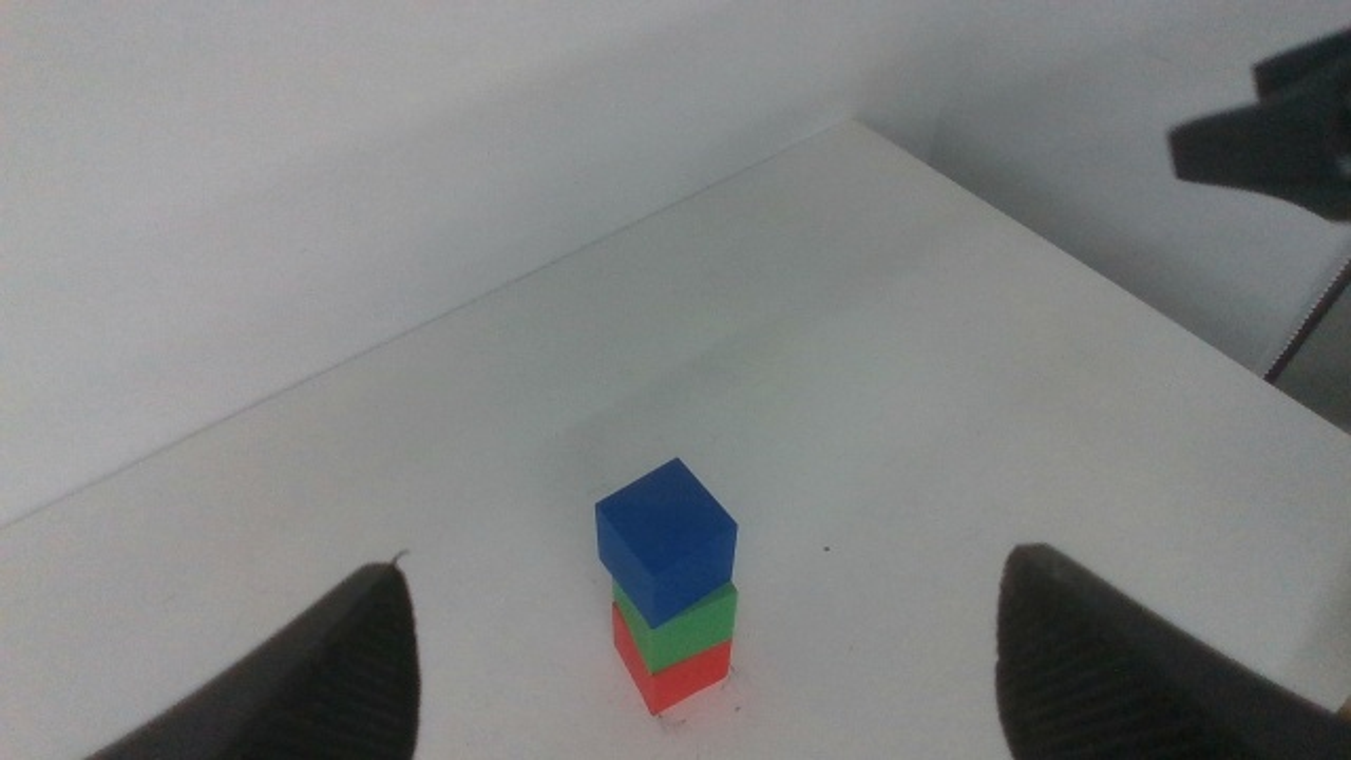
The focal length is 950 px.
Q: how wide would u say the blue cube located at x=663, y=524 is
Answer in centimeters.
A: 6 cm
